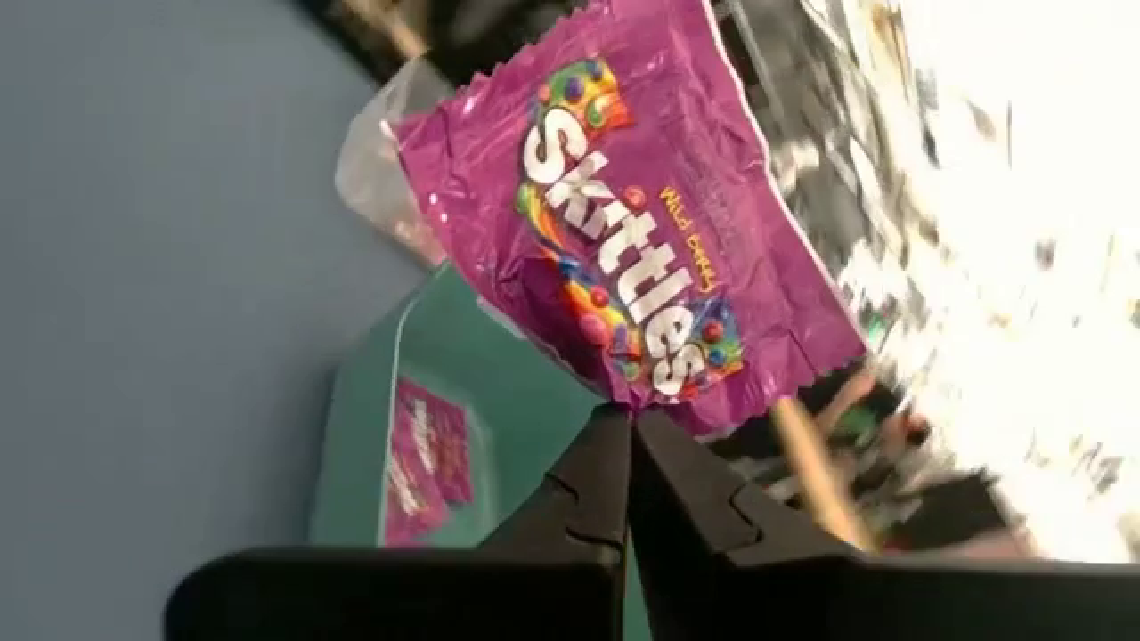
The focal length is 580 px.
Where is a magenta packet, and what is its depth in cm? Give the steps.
Position in the image: (602, 210)
Endpoints: (535, 45), (711, 431)
Apparent size = √((711 − 535)² + (431 − 45)²) = 424 px
Actual size ≈ 7.6 cm
Distance = focal length × actual size / apparent size = 580 × 7.6 / 424 = 10.4 cm
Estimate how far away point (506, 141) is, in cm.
10.2
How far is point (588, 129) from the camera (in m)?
0.103
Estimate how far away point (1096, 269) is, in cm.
314.1
